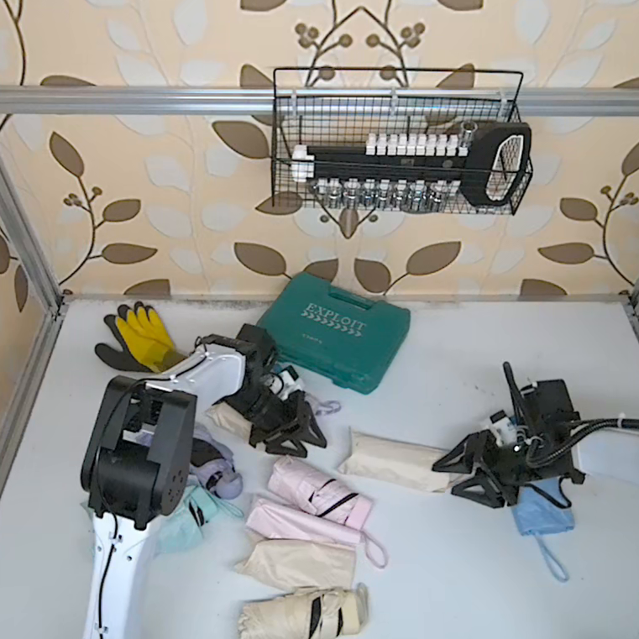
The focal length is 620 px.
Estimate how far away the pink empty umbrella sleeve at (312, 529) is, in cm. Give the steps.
Edge pixels: (246, 513), (378, 545)
Real size ≈ 20.1 cm
Apparent size = √((378 - 246)² + (545 - 513)²) = 136 px
Depth = focal length · real size / apparent size = 620 · 20.1 / 136 = 91.6 cm
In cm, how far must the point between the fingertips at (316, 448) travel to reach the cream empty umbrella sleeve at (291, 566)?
20.0
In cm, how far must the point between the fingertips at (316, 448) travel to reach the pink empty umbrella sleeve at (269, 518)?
14.8
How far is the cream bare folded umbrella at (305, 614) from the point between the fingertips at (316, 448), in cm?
27.1
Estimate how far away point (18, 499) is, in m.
0.973
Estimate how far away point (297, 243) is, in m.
1.163
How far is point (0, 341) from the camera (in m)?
1.063
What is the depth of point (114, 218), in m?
1.123
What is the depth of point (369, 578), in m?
0.885
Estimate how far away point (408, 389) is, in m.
1.098
